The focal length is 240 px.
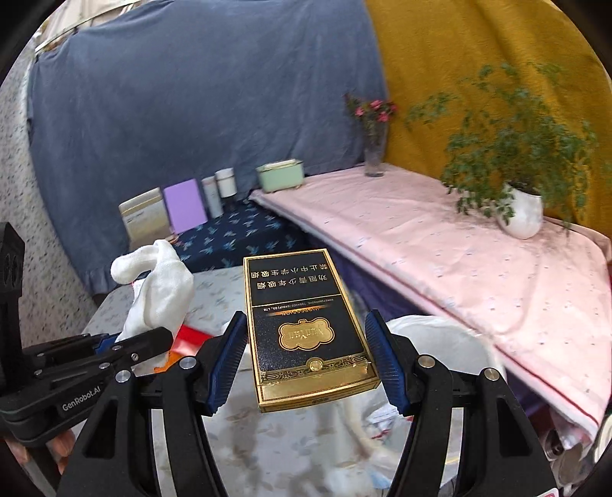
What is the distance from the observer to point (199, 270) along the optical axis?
0.739 m

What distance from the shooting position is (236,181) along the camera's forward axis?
1052mm

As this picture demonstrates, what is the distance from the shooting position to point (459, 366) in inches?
12.77

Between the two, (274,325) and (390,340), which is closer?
(390,340)

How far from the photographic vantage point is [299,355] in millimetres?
100

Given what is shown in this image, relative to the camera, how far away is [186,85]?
2.302 ft

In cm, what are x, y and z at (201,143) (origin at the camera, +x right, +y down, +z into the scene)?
(-47.0, -50.1, 88.8)

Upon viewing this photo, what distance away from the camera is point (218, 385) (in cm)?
7.0

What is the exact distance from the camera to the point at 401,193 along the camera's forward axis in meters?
0.829

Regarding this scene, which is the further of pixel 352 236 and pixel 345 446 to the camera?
pixel 352 236

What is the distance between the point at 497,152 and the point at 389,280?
504 mm

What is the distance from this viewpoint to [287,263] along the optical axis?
141 millimetres

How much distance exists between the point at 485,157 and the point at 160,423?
890mm

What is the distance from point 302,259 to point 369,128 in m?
1.064

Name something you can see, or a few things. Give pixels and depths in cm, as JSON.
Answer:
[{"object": "box", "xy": [306, 329], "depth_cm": 10.9}]

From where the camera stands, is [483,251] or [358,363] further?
[483,251]

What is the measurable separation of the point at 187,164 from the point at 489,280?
1.148 meters

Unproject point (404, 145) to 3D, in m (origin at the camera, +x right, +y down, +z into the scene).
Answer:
(0.478, -0.552, 1.009)
